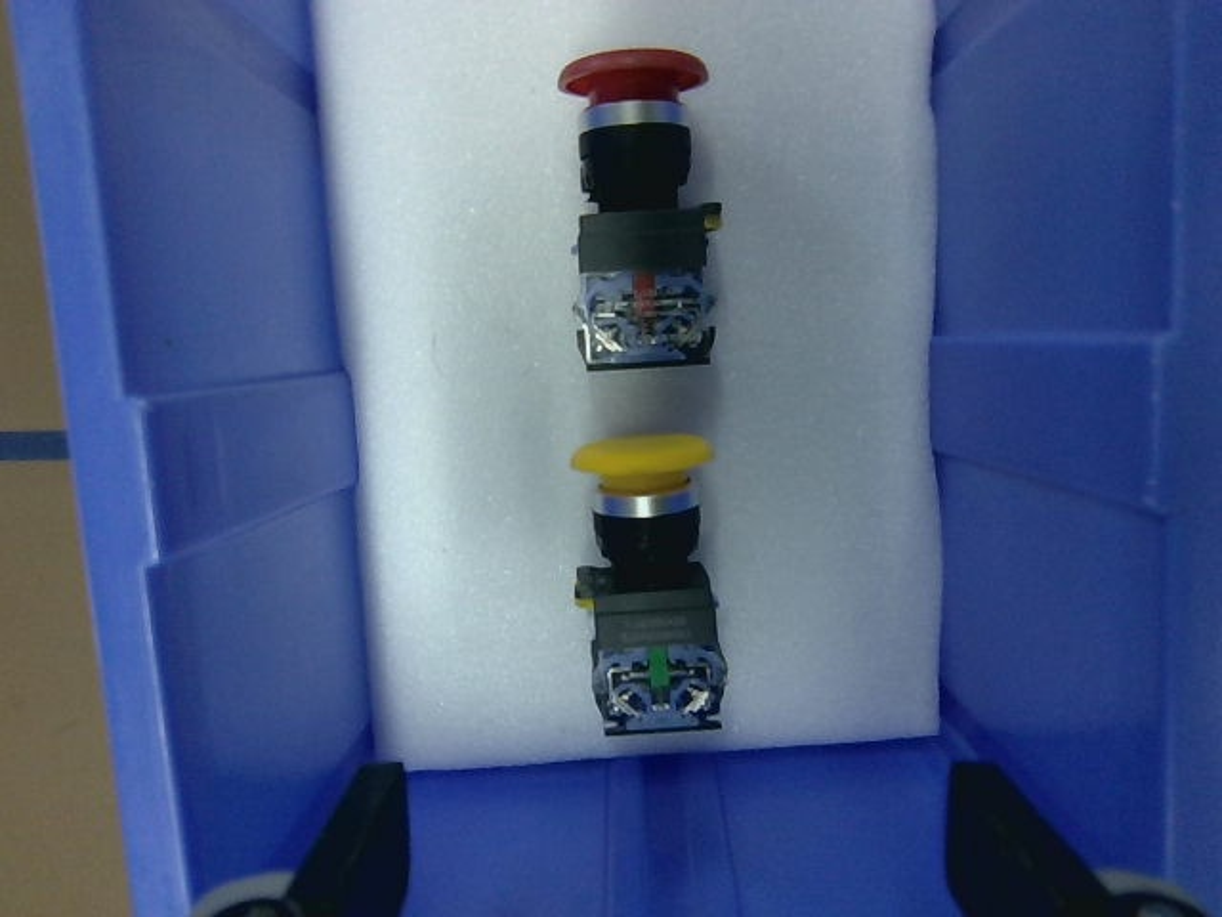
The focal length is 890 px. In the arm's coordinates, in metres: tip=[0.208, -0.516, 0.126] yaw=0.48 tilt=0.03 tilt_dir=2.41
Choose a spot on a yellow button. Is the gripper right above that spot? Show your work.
Yellow button: pixel (644, 575)
Where the gripper would land: (668, 656)
Offset right in the picture: about -0.006 m
Offset up in the picture: about 0.021 m
Picture right, in the arm's axes = (cos(yaw), sin(yaw)) = (cos(0.48), sin(0.48)) = (0.887, 0.462)
Picture up, in the arm's axes = (-sin(yaw), cos(yaw)) = (-0.462, 0.887)
Move = offset right * picture right + offset up * picture up = -0.006 * (0.887, 0.462) + 0.021 * (-0.462, 0.887) = (-0.015, 0.016) m
Goal = tip + move = (0.208, -0.516) + (-0.015, 0.016) = (0.193, -0.500) m
Distance to move = sqrt((-0.015)^2 + 0.016^2) = 0.022 m
Lined up (within 0.02 m)? 0.022 >= 0.02, so no
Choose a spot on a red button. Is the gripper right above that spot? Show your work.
Red button: pixel (638, 232)
Where the gripper would land: (668, 656)
Offset right in the picture: about -0.006 m
Offset up in the picture: about 0.110 m
Picture right, in the arm's axes = (cos(yaw), sin(yaw)) = (cos(0.48), sin(0.48)) = (0.887, 0.462)
Picture up, in the arm's axes = (-sin(yaw), cos(yaw)) = (-0.462, 0.887)
Move = offset right * picture right + offset up * picture up = -0.006 * (0.887, 0.462) + 0.110 * (-0.462, 0.887) = (-0.056, 0.095) m
Goal = tip + move = (0.208, -0.516) + (-0.056, 0.095) = (0.152, -0.421) m
Distance to move = sqrt((-0.056)^2 + 0.095^2) = 0.110 m
Lined up (within 0.02 m)? 0.110 >= 0.02, so no
